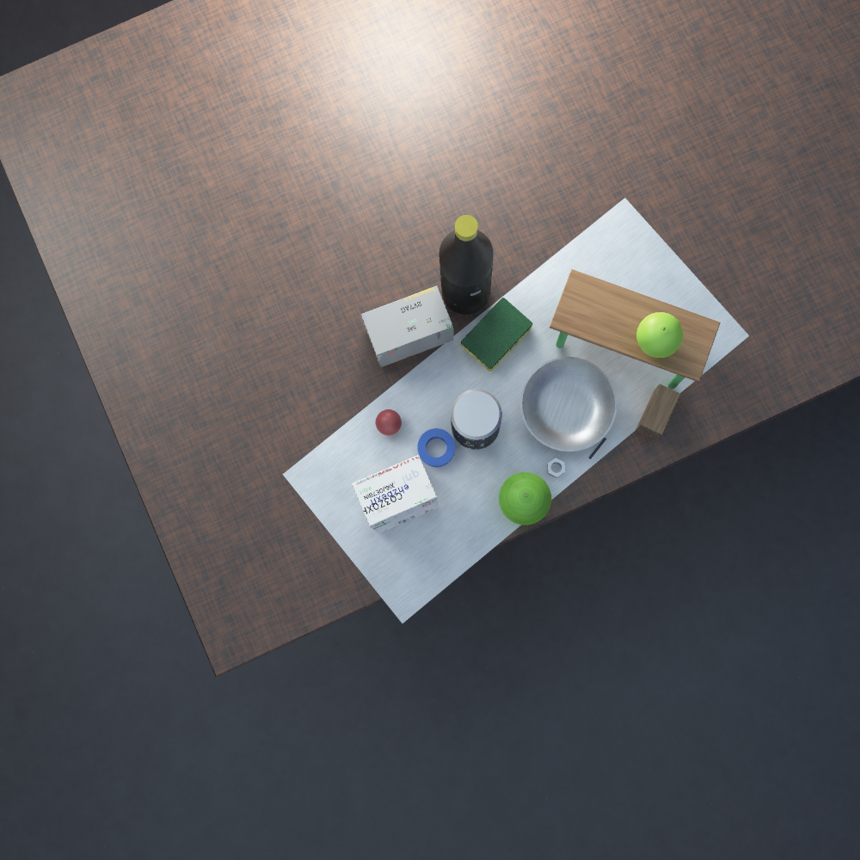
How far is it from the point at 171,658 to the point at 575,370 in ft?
4.49

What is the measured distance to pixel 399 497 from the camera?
4.983 ft

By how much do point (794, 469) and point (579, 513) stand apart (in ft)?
1.70

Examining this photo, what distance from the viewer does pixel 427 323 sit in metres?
1.63

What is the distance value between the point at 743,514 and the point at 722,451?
0.15 meters

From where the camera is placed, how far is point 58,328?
271.4 centimetres

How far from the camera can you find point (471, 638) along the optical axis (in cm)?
256.7

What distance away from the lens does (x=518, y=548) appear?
2.60m

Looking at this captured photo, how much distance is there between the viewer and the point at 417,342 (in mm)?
1646

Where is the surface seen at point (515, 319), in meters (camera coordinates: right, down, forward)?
(0.131, -0.169, 1.692)

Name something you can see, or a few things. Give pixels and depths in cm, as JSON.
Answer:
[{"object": "bottle", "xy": [466, 267], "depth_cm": 151.5}]

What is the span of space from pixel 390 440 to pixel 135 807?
52.80 inches

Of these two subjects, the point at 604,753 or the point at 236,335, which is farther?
the point at 604,753

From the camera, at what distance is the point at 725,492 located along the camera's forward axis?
2.60m

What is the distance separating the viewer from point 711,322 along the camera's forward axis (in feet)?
5.22

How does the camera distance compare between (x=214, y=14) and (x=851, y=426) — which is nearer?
(x=214, y=14)

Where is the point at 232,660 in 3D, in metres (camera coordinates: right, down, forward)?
(-0.295, 0.344, 1.650)

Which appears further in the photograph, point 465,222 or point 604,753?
point 604,753
